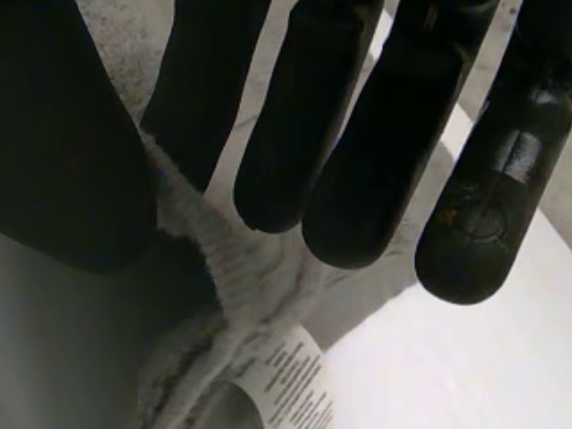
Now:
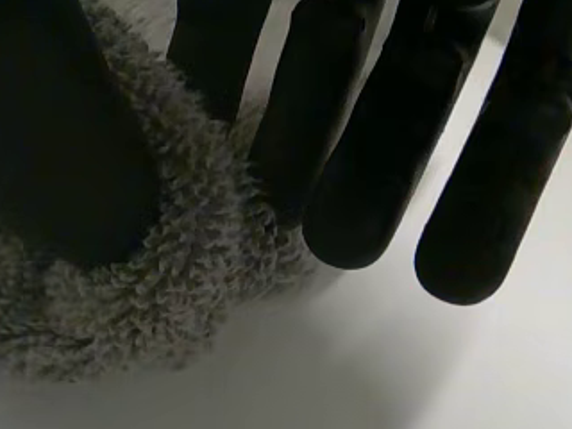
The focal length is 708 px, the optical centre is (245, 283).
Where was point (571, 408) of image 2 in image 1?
out of view
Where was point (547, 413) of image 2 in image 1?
out of view
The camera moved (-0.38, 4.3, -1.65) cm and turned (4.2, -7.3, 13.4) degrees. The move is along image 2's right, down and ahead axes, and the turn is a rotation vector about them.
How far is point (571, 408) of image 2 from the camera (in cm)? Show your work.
In image 1: out of view, so can't triangulate
Depth by eye: about 21.1 cm
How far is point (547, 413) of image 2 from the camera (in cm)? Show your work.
In image 1: out of view, so can't triangulate
Depth by eye: about 20.5 cm
